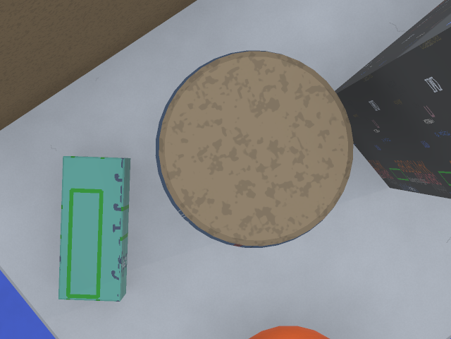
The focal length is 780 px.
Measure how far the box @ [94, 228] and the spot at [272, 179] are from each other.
Looks like 15.1 cm.
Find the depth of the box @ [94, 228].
About 37.5 cm.
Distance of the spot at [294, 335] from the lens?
I'd say 36.0 cm.
